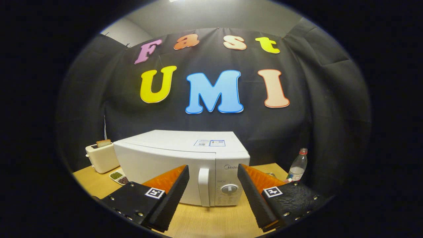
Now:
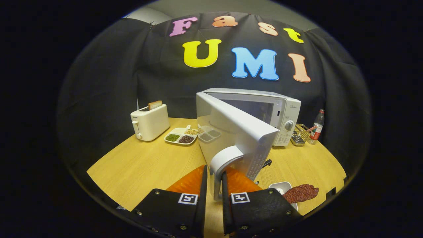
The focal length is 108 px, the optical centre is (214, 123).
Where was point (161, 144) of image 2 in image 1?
[106, 179]
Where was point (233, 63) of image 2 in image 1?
[187, 96]
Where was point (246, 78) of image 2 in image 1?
[201, 114]
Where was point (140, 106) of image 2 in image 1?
[108, 138]
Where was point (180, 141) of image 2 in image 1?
[119, 180]
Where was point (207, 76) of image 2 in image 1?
[161, 112]
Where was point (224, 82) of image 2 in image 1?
[177, 121]
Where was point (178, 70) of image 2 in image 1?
[135, 105]
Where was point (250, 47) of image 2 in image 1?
[208, 71]
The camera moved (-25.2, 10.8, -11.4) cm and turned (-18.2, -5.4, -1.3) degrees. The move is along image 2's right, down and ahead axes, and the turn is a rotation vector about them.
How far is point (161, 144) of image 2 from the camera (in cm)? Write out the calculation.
Match in image 1: (106, 179)
Lens distortion: too large to triangulate
Estimated depth ≈ 46.5 cm
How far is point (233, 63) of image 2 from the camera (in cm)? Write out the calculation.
Match in image 1: (187, 96)
Lens distortion: too large to triangulate
Estimated depth ≈ 67.9 cm
